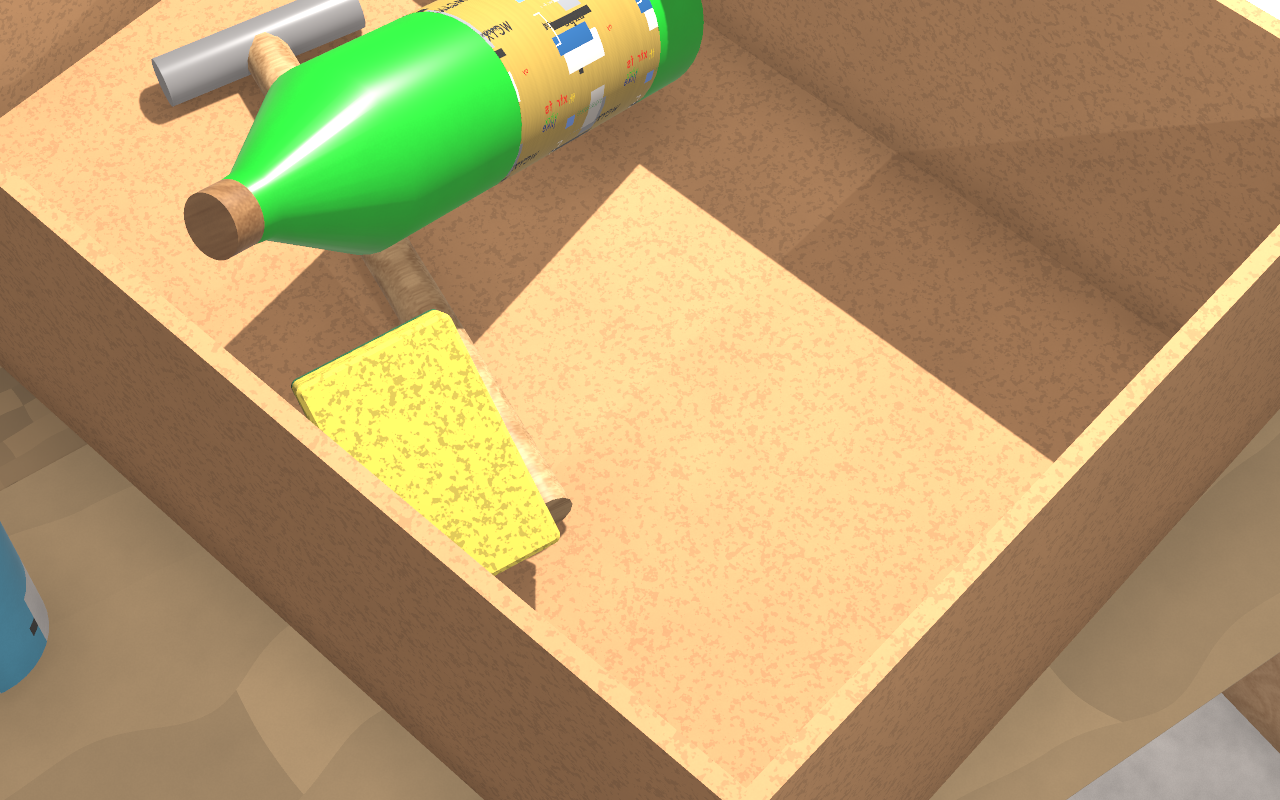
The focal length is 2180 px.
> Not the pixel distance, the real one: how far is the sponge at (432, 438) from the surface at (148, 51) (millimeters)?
As the crow flies, the sponge at (432, 438) to the surface at (148, 51) is 350mm.
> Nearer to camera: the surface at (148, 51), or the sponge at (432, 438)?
Comparing the surface at (148, 51) with the sponge at (432, 438), the nearer to the camera is the sponge at (432, 438).
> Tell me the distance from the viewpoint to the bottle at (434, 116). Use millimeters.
In this image, the depth of the bottle at (434, 116) is roughly 937mm.
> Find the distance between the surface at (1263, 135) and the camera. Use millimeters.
The surface at (1263, 135) lies at roughly 914mm from the camera.
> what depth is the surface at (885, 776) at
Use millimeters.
The picture puts the surface at (885, 776) at a depth of 827mm.
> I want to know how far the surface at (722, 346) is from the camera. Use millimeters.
From the viewpoint of this photo, the surface at (722, 346) is 1054mm away.
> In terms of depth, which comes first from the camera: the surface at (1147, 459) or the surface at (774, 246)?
Between the surface at (1147, 459) and the surface at (774, 246), the one more in the foreground is the surface at (1147, 459).
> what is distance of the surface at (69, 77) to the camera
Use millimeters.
The depth of the surface at (69, 77) is 1148mm.
